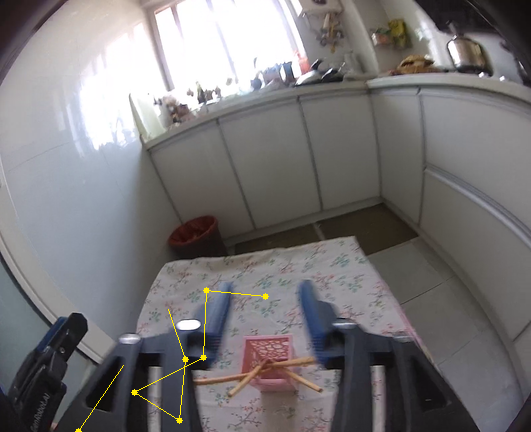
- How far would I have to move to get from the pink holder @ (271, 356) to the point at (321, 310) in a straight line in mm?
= 239
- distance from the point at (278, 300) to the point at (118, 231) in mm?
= 598
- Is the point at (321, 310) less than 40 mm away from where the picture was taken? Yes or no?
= No.
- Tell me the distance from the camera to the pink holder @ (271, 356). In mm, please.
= 267
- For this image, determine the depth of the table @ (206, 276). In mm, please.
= 563
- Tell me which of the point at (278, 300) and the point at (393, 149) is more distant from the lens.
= point at (393, 149)
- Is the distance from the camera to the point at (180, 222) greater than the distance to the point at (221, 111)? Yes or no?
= Yes.
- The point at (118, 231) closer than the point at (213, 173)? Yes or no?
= Yes.
